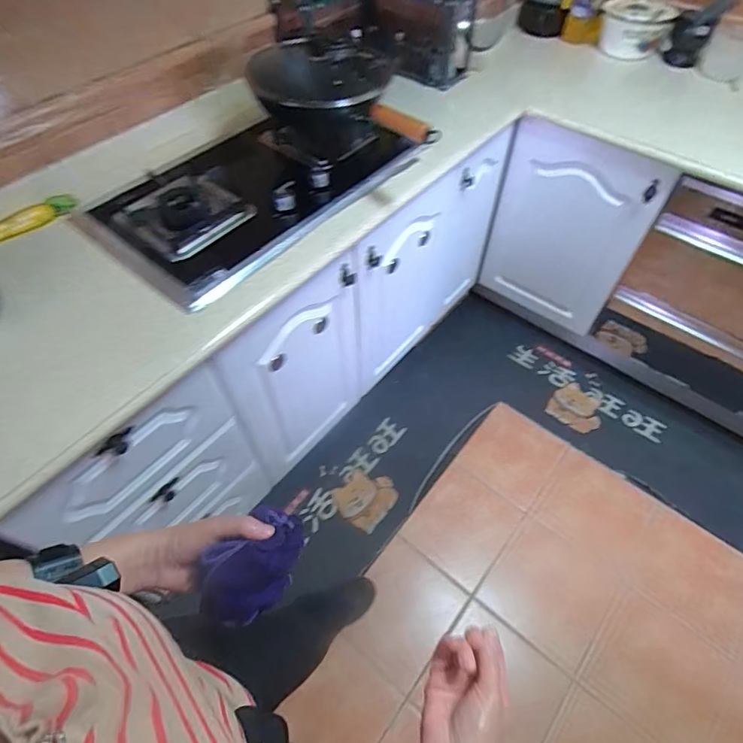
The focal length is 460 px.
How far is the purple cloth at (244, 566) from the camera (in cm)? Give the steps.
Opposite edges: (200, 611), (302, 524)
Physical size ≈ 12.7 cm
Apparent size = √((302 − 200)² + (611 − 524)²) = 134 px
Distance = focal length × physical size ÷ apparent size = 460 × 12.7 ÷ 134 = 43.6 cm
